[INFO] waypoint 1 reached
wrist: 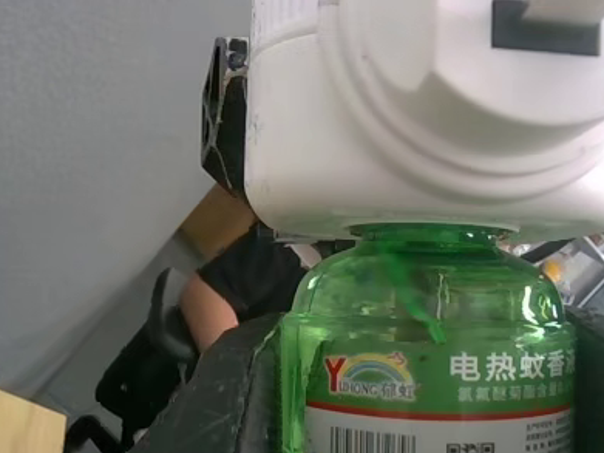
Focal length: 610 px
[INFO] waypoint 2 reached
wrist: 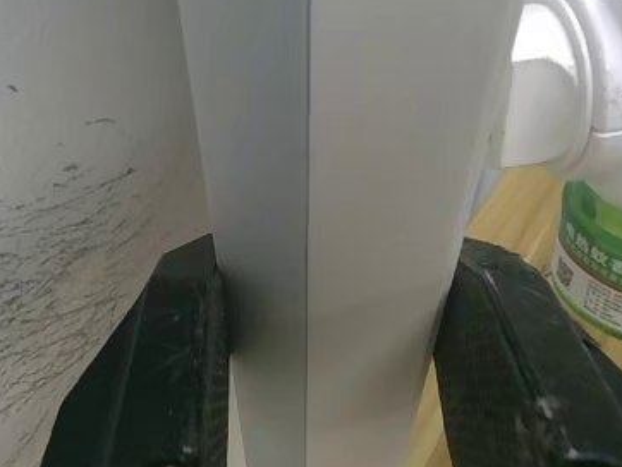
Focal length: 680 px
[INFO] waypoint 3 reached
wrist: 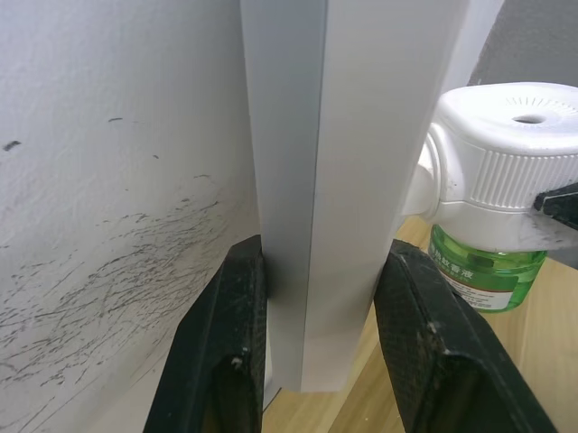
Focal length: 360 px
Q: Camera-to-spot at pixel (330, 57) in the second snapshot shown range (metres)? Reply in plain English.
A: I'd estimate 0.060 metres.
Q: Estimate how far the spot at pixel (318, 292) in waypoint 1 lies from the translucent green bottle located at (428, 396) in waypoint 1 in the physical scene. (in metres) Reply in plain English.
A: They're about 0.024 metres apart.
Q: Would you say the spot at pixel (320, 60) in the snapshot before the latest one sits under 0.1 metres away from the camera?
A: Yes.
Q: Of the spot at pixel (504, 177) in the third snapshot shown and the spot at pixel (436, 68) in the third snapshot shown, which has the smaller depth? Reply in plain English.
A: The spot at pixel (436, 68) in the third snapshot shown is nearer.
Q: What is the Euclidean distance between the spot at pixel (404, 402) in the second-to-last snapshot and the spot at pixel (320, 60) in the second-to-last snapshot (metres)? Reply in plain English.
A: 0.054 metres or so.
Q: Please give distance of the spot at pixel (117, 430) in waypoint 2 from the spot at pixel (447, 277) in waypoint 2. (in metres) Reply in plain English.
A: It comes to 0.040 metres.
